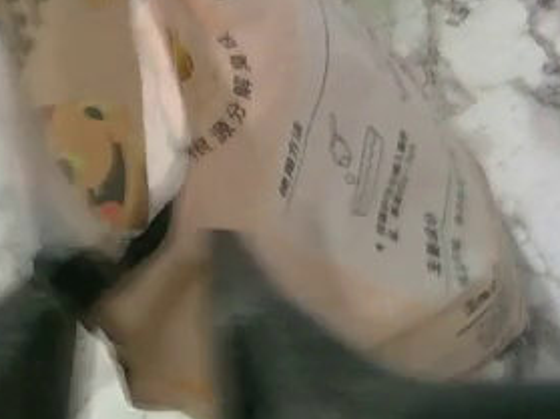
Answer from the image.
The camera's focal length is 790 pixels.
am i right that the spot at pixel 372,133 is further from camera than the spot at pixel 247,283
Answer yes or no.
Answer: yes
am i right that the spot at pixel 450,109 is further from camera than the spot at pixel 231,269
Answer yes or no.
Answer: yes
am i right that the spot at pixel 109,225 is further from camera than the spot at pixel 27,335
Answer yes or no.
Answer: yes
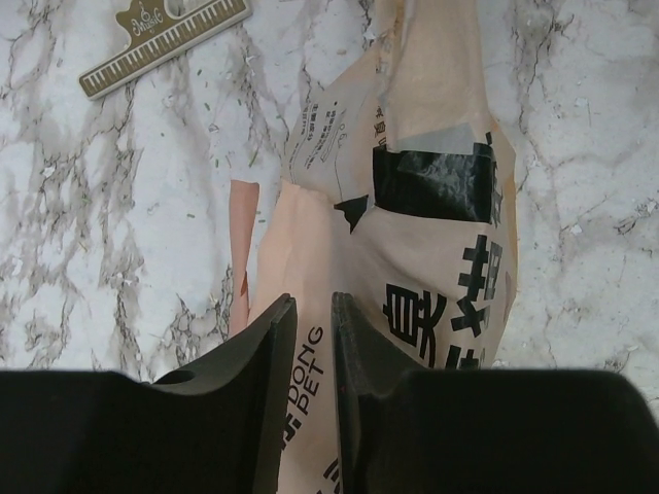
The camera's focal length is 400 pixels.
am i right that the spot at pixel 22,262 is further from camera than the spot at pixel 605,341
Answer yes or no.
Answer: yes
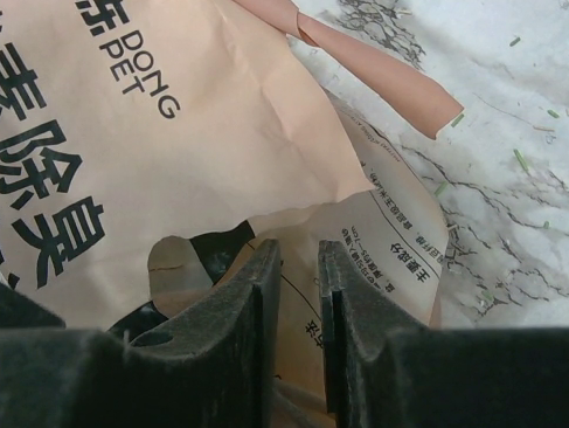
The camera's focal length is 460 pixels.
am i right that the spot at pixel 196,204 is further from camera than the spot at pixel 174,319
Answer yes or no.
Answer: yes
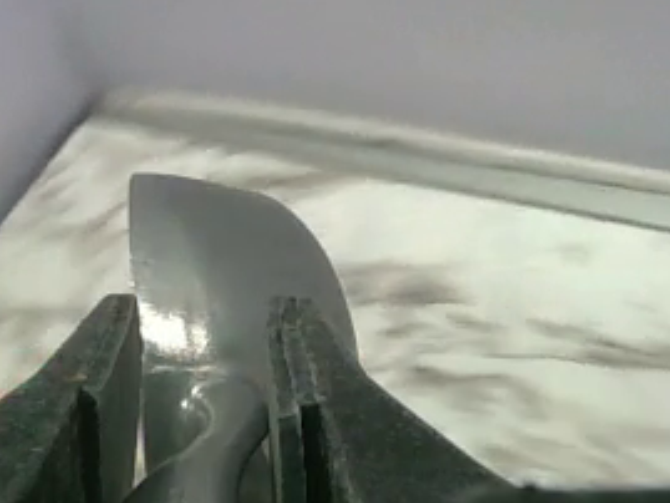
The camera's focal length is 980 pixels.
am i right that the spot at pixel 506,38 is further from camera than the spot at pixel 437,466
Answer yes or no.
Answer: yes
